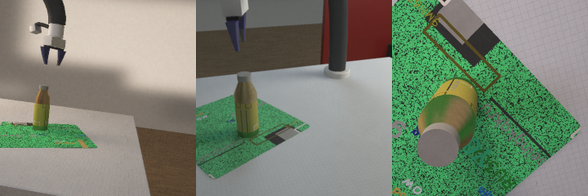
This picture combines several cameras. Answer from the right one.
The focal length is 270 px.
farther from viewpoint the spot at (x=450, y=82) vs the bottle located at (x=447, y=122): The spot at (x=450, y=82)
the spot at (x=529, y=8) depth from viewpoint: 0.311m
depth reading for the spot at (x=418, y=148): 0.193m
